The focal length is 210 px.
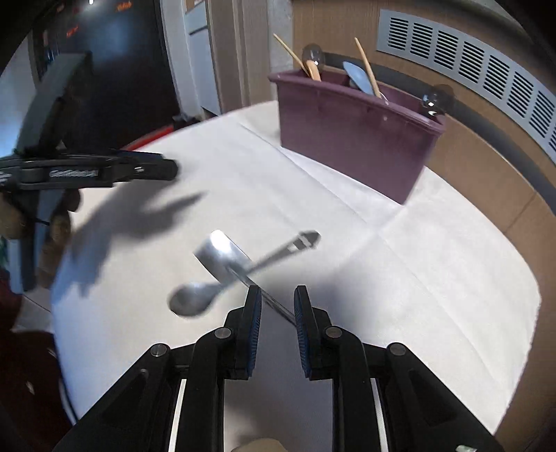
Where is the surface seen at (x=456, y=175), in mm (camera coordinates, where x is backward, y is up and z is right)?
(-230, 92, 273)

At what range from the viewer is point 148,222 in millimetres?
202

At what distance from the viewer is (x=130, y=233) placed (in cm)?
19.4

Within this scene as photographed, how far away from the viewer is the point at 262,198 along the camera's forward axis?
0.214 meters

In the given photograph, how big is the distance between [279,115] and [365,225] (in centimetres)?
17.5

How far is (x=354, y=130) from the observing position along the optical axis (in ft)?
0.648

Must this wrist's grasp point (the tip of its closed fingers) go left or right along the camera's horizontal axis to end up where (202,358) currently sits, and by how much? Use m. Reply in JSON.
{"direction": "left", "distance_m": 0.027}

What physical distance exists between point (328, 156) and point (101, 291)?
297 mm

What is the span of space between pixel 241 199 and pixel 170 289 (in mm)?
111

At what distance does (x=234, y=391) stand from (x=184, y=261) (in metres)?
0.113

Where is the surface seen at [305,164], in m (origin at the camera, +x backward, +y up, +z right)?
(-0.247, 0.087, 0.035)

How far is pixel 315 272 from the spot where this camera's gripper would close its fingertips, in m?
0.047

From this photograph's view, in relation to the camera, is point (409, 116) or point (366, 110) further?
point (366, 110)

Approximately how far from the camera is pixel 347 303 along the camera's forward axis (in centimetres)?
14.8

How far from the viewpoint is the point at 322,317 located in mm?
91

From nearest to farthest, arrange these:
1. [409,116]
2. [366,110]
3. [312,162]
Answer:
[409,116] → [366,110] → [312,162]

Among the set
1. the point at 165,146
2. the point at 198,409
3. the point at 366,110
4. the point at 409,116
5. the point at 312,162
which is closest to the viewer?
the point at 198,409

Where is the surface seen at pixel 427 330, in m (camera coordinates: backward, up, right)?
(-0.127, -0.075, 0.120)

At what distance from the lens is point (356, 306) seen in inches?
5.76

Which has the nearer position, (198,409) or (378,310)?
(198,409)

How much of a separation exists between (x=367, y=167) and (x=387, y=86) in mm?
185

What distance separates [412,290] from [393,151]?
136 mm

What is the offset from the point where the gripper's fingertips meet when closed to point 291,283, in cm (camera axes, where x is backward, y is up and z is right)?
(-3.1, 0.0, 1.0)

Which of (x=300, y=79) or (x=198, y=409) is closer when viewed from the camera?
(x=198, y=409)

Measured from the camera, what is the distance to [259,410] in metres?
0.105

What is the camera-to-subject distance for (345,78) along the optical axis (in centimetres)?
21.5

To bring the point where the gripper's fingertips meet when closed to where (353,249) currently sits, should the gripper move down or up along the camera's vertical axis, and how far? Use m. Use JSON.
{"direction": "up", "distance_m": 0.025}
